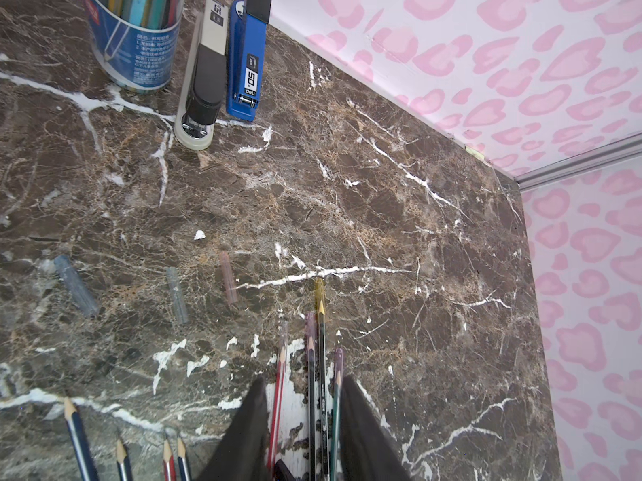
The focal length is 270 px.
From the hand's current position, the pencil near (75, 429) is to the left.
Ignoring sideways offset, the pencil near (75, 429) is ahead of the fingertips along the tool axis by 5 cm.
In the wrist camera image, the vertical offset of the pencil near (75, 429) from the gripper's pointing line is 11 cm down.
